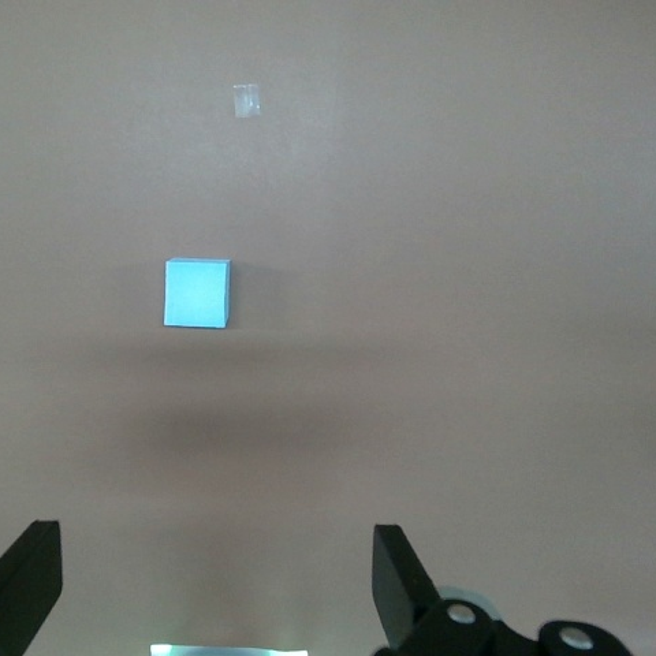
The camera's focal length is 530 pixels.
<question>Jaw opening for the blue block?
Options: 60 mm | 116 mm | 16 mm | 31 mm</question>
<answer>60 mm</answer>
